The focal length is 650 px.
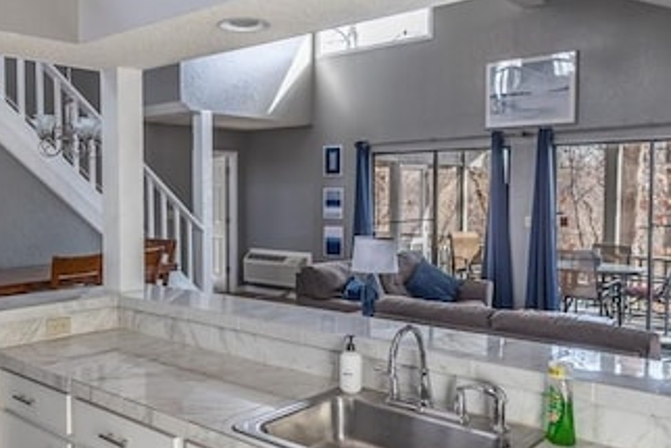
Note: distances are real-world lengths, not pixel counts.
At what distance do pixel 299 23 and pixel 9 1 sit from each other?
3.48 ft

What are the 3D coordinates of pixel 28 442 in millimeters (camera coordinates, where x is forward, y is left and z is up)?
(2357, 1177, -838)

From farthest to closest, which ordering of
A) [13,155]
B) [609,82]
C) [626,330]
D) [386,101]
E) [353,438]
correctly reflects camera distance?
1. [386,101]
2. [609,82]
3. [13,155]
4. [626,330]
5. [353,438]

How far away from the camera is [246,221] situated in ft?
34.7

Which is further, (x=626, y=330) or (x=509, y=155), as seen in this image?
(x=509, y=155)

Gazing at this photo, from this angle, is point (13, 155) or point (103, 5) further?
point (13, 155)

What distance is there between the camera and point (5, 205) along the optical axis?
5.37 m

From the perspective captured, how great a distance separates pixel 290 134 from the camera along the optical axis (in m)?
10.0

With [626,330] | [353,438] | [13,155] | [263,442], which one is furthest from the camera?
[13,155]

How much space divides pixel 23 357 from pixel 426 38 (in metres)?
7.43

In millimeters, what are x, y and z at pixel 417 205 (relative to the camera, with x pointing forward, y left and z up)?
(9273, -1088, 270)

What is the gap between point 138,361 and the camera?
8.07 ft

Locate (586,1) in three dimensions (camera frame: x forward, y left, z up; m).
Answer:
(7.69, -2.74, 2.50)

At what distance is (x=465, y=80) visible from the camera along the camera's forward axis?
8.50 meters

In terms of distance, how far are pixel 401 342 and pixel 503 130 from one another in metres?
6.52

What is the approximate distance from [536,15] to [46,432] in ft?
24.2

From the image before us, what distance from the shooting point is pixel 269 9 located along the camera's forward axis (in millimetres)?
2064

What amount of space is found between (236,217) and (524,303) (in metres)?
4.60

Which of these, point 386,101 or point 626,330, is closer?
point 626,330

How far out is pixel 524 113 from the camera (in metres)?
8.05

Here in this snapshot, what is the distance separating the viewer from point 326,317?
2562 millimetres

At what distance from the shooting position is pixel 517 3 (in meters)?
7.98

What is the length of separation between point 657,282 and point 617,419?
652cm
